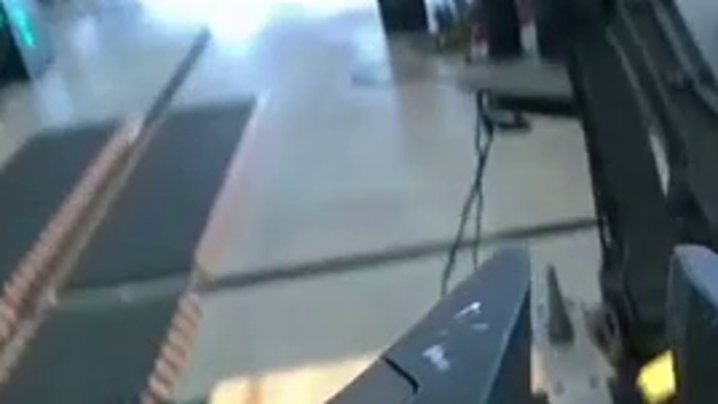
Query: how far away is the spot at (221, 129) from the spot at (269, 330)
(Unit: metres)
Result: roughly 1.42 m
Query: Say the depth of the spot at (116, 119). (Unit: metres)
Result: The depth is 3.93 m.
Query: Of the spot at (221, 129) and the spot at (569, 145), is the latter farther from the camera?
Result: No
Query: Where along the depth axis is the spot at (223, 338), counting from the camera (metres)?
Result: Roughly 2.37 m from the viewpoint.
